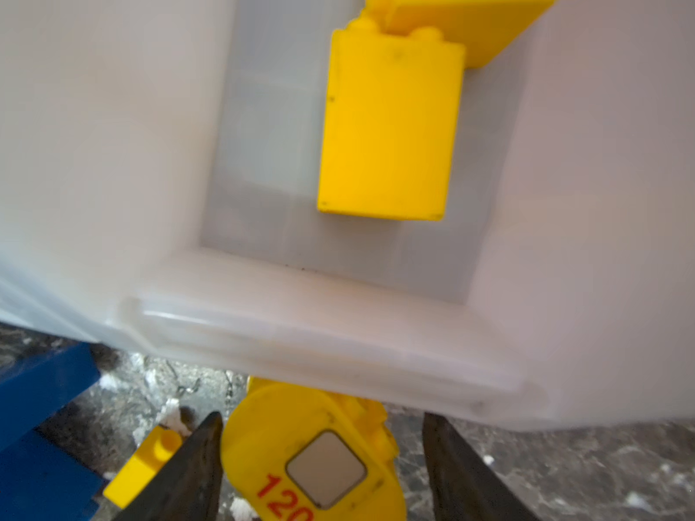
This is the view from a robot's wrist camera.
Input: Camera's-eye view: which sideways move, left or right, would carry the gripper clear of the blue lego at (30,483)?
Output: right
Input: Looking from the bottom of the picture upward, is the blue lego at (30,483) seen later than the yellow brick at (395,78)?
Output: no
Input: To swap the places of the yellow brick at (395,78) and the blue lego at (30,483), which way in the image must the yellow brick at (395,78) move, left or right?
Output: left
